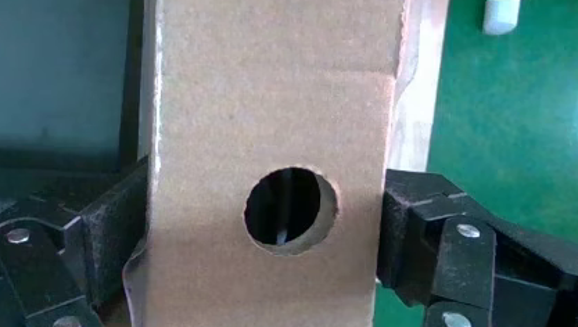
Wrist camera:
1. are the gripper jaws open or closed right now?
They're open, spread apart with brown cardboard between them.
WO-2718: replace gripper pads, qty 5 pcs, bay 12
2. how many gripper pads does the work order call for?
It calls for 5 pcs.
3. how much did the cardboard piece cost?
Can't tell the price from a photo.
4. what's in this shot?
A piece of brown cardboard with a round hole sits between two black gripper fingers, with a green surface on the right and a dark grey area on the left.
5. What distance is the spot at pixel x=47, y=243 from the camera at? Roughly is fine.
10 centimeters
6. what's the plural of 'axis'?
The plural of 'axis' is 'axes'.
